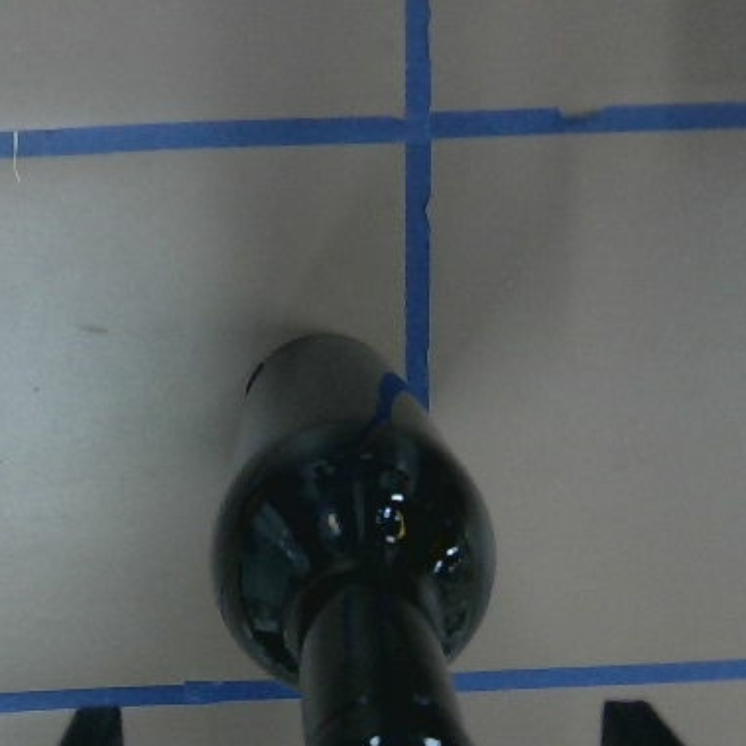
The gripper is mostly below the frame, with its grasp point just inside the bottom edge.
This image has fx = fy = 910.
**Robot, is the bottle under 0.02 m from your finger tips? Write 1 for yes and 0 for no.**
0

